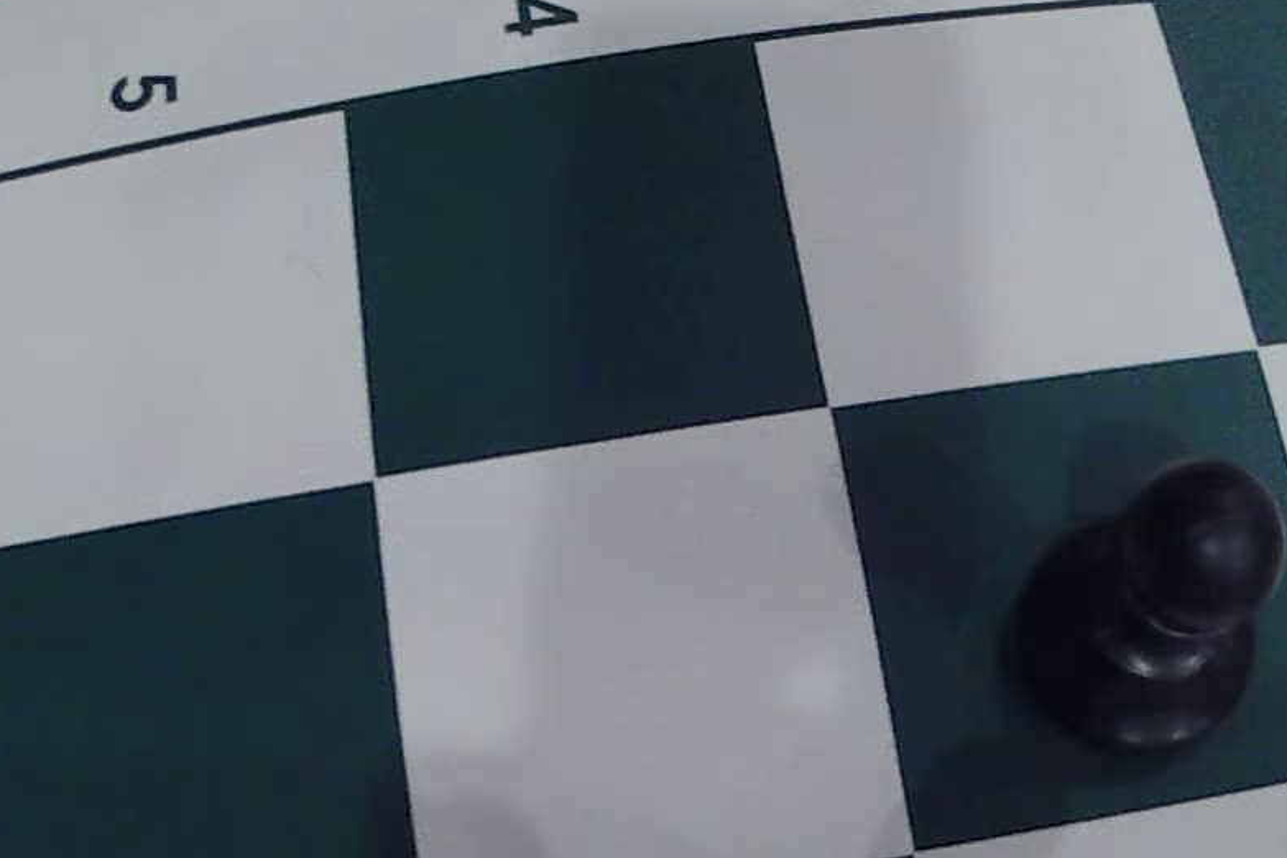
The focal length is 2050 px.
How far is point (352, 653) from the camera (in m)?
0.157
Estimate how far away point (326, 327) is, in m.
0.166
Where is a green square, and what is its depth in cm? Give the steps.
Position in the image: (587, 311)
Edges: (361, 286), (788, 219)
Span in the image = √((788 − 361)² + (286 − 219)²) = 432 px
Physical span ≈ 3.6 cm
Depth = focal length × physical span / span in the image = 2050 × 3.6 / 432 = 17.1 cm
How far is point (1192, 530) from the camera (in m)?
0.129
